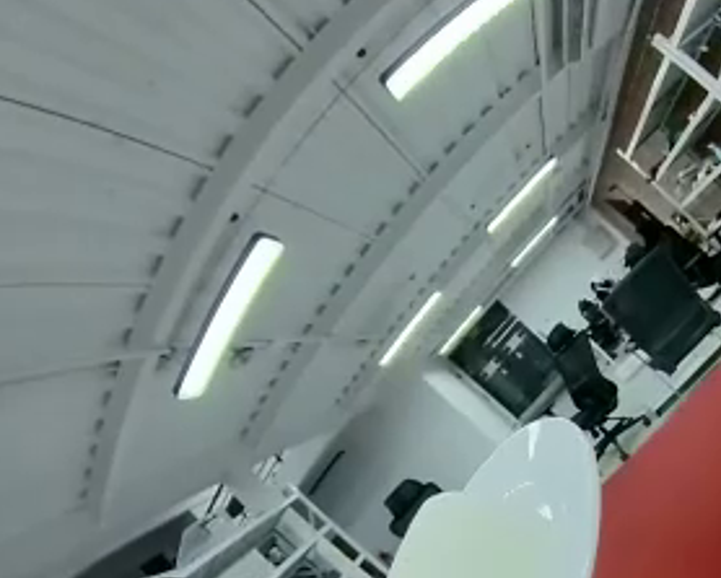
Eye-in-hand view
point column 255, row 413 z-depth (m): 3.8
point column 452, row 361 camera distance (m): 4.2
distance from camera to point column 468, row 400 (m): 4.0
